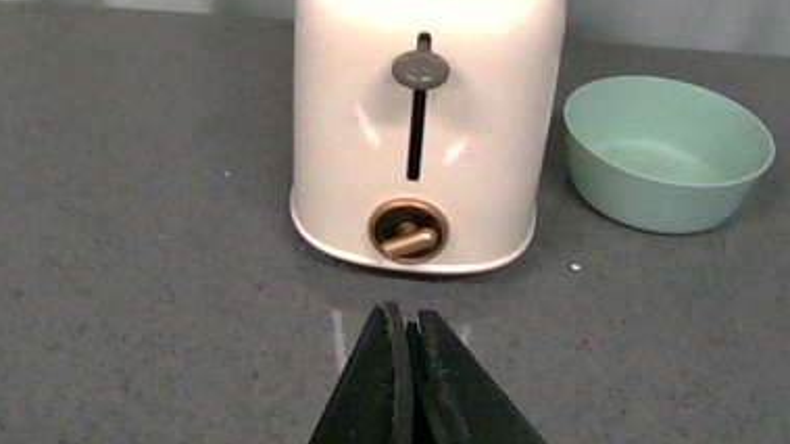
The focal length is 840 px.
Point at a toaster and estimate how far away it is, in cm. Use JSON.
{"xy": [424, 55], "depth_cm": 34.1}
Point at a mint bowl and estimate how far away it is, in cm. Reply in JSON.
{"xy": [665, 155], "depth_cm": 54.6}
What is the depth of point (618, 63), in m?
0.683
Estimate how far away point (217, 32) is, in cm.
70.4
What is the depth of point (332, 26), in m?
0.366
